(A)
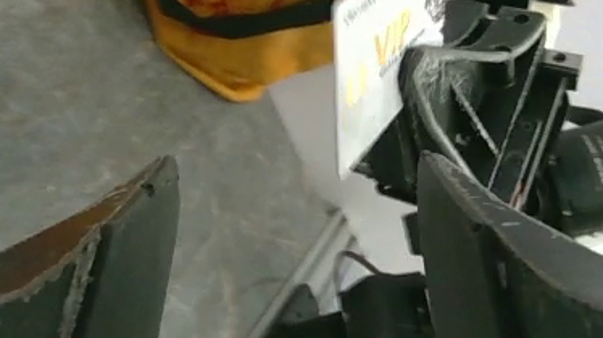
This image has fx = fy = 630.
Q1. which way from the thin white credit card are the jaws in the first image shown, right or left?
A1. left

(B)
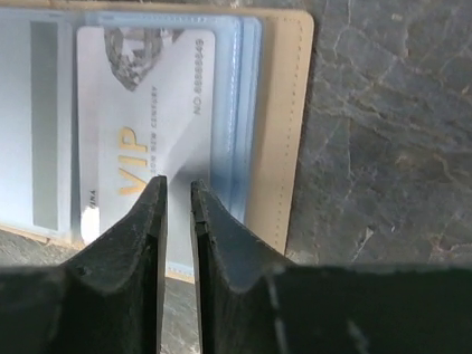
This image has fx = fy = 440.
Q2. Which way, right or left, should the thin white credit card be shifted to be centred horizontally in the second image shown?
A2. right

